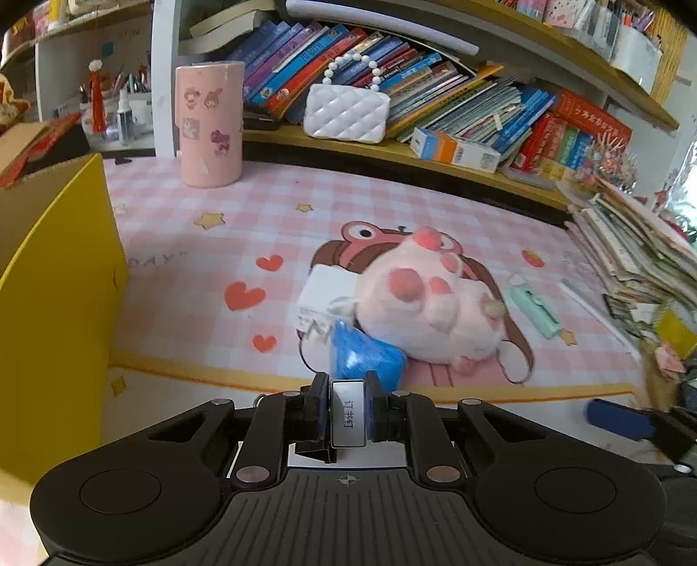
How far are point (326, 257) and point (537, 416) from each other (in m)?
0.24

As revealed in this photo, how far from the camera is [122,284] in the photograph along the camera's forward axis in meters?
0.23

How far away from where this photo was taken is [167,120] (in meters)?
0.41

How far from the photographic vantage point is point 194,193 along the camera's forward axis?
37.1 centimetres

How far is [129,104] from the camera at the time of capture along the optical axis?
0.45 meters

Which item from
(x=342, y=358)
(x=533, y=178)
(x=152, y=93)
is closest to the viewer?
(x=342, y=358)

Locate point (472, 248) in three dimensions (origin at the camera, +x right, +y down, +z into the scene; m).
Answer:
(0.152, -0.065, 0.381)

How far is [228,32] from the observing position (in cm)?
35.0

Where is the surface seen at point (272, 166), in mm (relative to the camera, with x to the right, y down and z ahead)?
(-117, -205, 456)

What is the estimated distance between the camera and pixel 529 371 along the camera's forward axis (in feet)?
0.83

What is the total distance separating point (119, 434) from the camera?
15.7 cm

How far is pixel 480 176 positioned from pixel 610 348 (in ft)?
1.12

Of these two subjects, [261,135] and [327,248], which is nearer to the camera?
[327,248]

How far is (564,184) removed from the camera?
22.44 inches

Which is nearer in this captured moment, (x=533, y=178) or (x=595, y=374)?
(x=595, y=374)

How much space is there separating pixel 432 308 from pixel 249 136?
0.42 metres

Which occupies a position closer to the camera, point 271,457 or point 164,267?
point 271,457

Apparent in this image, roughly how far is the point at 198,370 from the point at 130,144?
1.890 feet

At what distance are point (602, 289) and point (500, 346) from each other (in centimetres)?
28.3

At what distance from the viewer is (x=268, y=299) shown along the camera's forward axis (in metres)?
0.26

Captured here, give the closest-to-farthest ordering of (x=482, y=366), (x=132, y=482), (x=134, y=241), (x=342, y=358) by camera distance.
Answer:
1. (x=132, y=482)
2. (x=342, y=358)
3. (x=482, y=366)
4. (x=134, y=241)

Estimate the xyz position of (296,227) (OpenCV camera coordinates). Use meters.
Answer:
(-0.057, -0.079, 0.345)

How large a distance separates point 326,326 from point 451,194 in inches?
15.42
